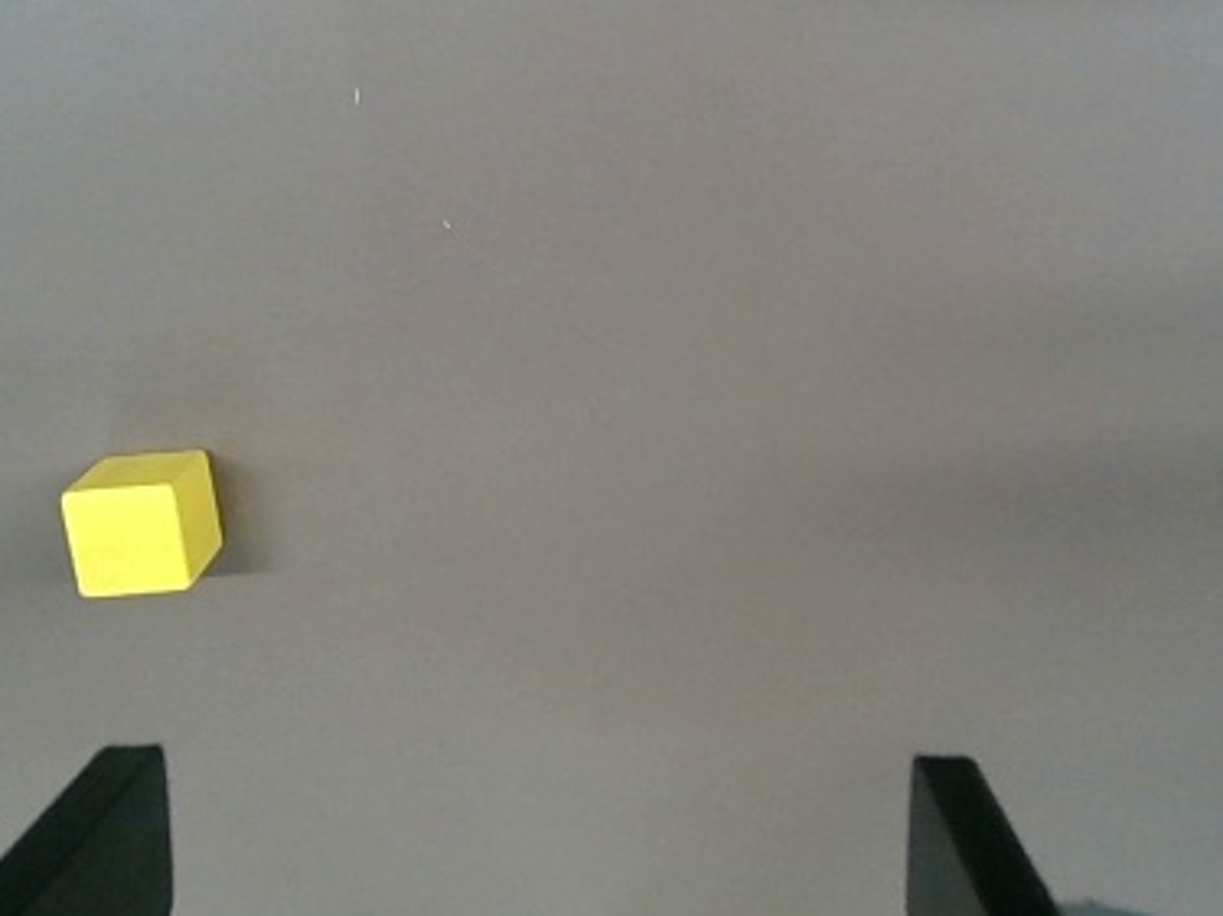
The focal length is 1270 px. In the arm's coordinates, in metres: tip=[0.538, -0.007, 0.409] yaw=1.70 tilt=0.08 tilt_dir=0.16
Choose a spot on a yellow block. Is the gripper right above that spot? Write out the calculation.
Yellow block: pixel (145, 516)
Going straight down, the gripper lands at: (598, 279)
Error right in the image ≈ -0.194 m
Error up in the image ≈ -0.092 m
Image right, in the arm's axes = (cos(yaw), sin(yaw)) = (cos(1.70), sin(1.70)) = (-0.129, 0.992)
Image up, in the arm's axes = (-sin(yaw), cos(yaw)) = (-0.992, -0.129)
Move = error right × image right + error up × image up = -0.194 × (-0.129, 0.992) + (-0.092) × (-0.992, -0.129) = (0.116, -0.181) m
Goal = tip + move = (0.538, -0.007) + (0.116, -0.181) = (0.654, -0.188) m
Length of the move = √(0.116² + (-0.181)²) = 0.215 m
Lined up (within 0.02 m)? 0.215 ≥ 0.02, so no
